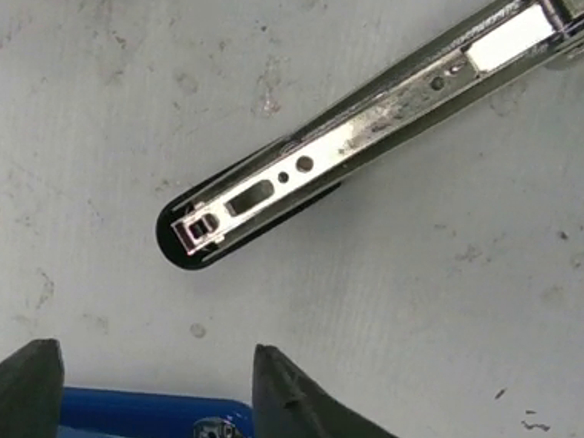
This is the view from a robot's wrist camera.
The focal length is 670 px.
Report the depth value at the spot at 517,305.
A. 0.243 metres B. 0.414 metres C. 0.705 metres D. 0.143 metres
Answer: A. 0.243 metres
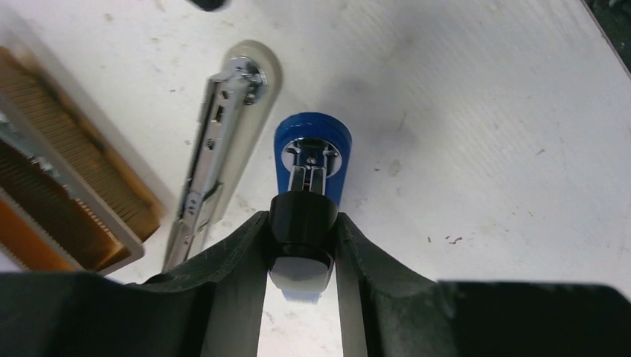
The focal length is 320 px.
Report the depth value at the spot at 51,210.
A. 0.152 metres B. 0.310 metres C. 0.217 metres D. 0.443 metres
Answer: B. 0.310 metres
